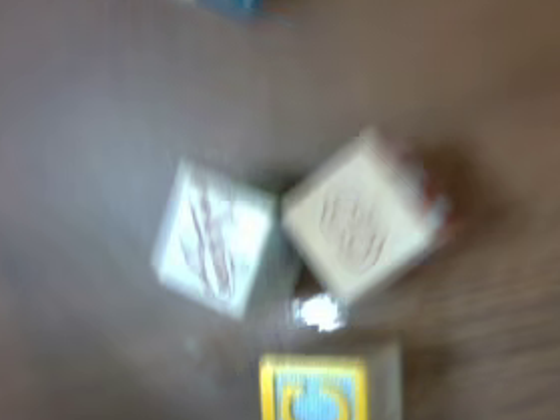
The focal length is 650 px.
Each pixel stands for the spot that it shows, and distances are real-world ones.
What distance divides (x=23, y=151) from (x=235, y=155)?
3.26 inches

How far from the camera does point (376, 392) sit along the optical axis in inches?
6.79

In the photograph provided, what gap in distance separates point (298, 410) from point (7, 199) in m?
0.140

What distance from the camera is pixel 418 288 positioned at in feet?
0.600

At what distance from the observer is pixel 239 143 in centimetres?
20.8

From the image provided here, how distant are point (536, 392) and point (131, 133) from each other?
0.494 feet

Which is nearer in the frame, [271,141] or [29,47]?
[271,141]

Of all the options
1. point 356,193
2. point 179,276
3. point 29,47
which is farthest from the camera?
point 29,47

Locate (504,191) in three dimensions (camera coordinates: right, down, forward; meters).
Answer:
(0.061, -0.005, 0.171)

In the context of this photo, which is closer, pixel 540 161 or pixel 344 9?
pixel 540 161

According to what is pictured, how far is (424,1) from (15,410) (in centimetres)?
20.0

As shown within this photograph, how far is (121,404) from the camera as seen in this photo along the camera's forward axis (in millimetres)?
231

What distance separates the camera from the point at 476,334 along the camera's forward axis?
0.175m

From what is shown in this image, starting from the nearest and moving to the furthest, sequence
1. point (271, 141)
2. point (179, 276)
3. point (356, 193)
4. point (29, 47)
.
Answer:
point (356, 193)
point (179, 276)
point (271, 141)
point (29, 47)

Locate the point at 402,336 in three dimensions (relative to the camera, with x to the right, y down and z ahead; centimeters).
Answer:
(3.6, 3.7, 18.5)

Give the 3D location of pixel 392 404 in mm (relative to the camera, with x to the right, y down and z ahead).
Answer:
(32, 56, 183)

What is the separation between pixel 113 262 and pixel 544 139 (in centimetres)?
14.5

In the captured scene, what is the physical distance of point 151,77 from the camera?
223 millimetres

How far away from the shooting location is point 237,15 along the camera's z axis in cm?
20.8

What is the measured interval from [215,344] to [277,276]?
43mm

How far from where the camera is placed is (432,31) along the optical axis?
7.07 inches

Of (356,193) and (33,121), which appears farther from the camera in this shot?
(33,121)

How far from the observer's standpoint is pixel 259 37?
0.204 m
